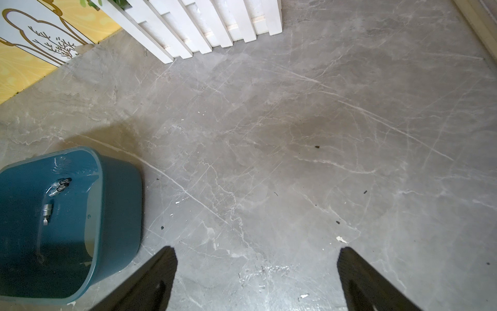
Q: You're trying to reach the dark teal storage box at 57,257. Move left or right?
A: I'd say left.
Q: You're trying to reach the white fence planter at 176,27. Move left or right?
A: I'd say left.
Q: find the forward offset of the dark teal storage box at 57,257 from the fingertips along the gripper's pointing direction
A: 123 mm forward.
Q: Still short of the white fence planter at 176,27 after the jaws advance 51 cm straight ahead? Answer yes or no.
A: No.
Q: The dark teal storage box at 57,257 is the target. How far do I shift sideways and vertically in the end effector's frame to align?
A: Move 325 mm left and 180 mm down.
